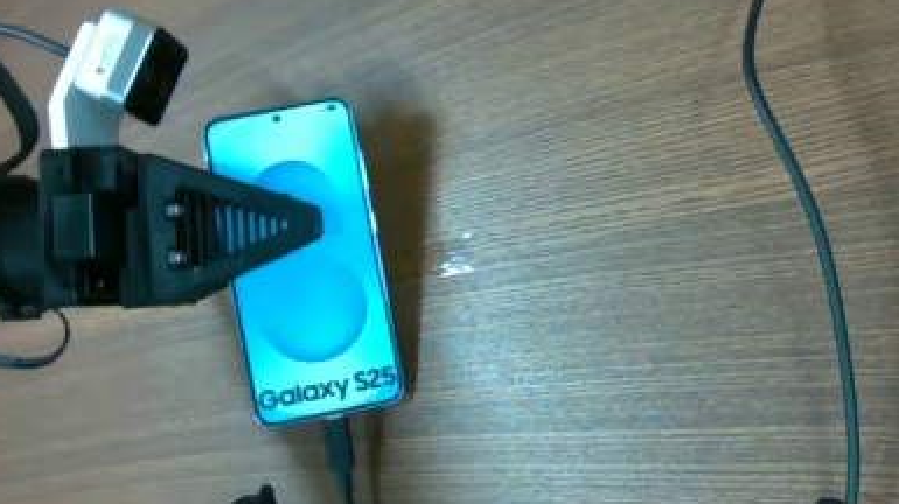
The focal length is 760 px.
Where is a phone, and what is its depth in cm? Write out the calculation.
Position in the image: (318, 332)
Opposite edges: (276, 107), (332, 415)
Apparent size = √((332 − 276)² + (415 − 107)²) = 313 px
Real size ≈ 14.5 cm
Depth = focal length × real size ÷ apparent size = 760 × 14.5 ÷ 313 = 35.2 cm
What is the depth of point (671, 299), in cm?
29.8
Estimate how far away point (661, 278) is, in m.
0.301
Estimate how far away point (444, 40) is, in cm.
38.2
